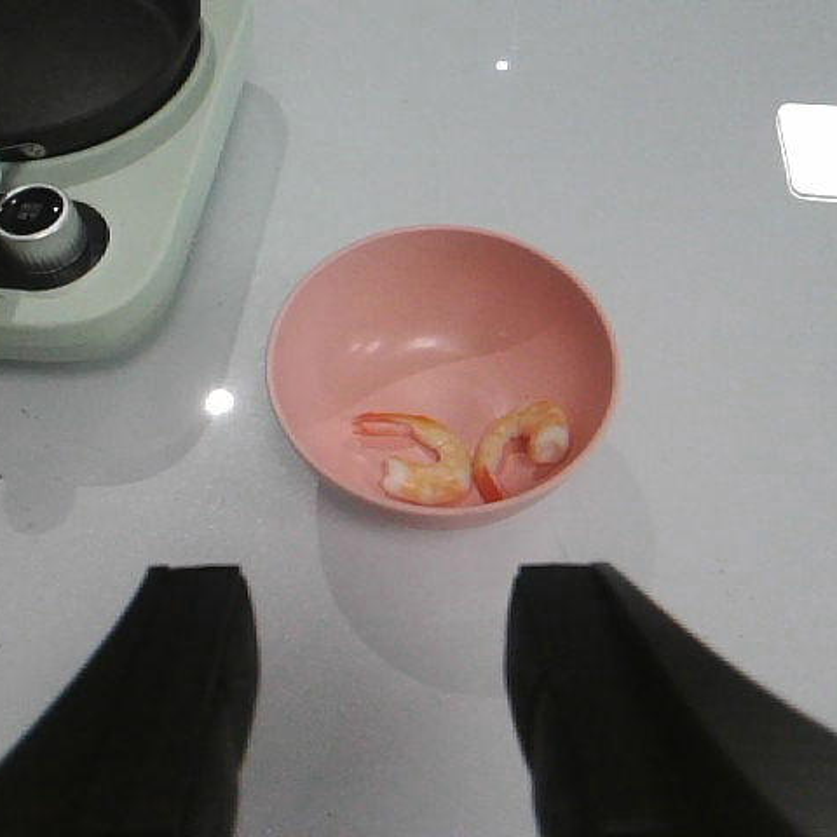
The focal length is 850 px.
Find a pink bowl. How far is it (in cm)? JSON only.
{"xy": [454, 323], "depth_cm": 37.8}
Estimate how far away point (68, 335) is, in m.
0.346
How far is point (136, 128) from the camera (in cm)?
38.7
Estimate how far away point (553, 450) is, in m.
0.330
